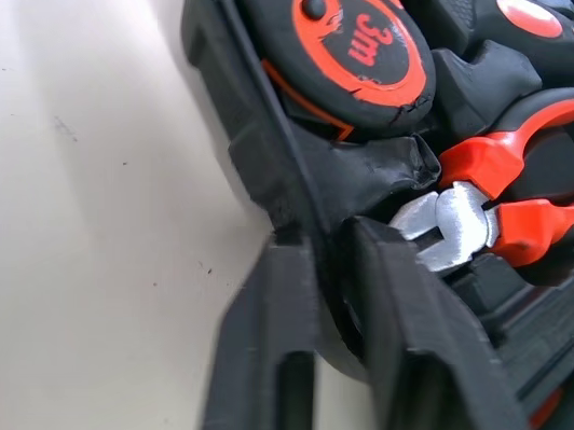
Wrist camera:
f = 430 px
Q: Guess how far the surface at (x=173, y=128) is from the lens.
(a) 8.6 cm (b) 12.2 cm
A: (b) 12.2 cm
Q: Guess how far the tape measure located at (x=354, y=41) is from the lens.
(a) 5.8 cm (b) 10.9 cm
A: (b) 10.9 cm
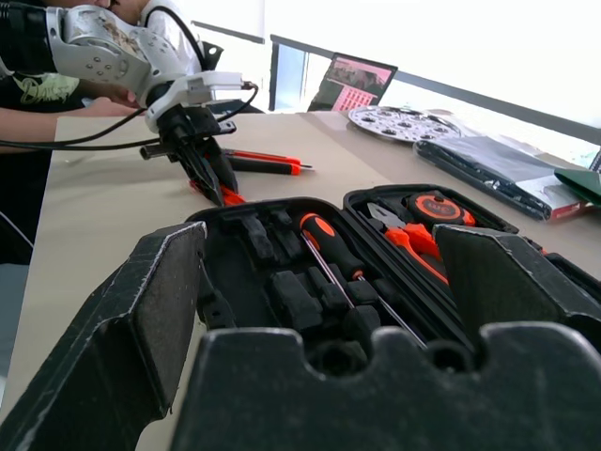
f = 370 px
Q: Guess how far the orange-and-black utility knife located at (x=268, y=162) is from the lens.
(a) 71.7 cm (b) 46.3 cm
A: (b) 46.3 cm
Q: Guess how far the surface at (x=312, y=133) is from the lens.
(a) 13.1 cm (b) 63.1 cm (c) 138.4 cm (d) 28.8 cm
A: (b) 63.1 cm
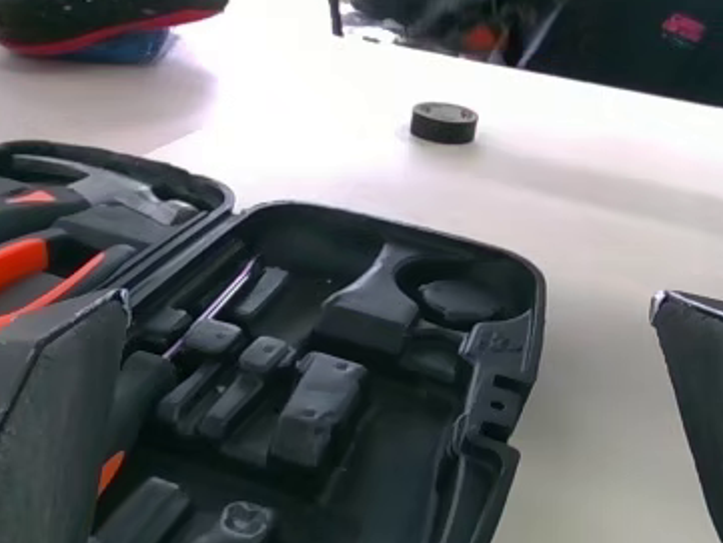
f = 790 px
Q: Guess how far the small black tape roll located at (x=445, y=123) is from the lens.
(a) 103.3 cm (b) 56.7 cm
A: (b) 56.7 cm
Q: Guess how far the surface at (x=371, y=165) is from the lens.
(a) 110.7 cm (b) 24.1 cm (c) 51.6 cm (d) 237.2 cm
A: (c) 51.6 cm
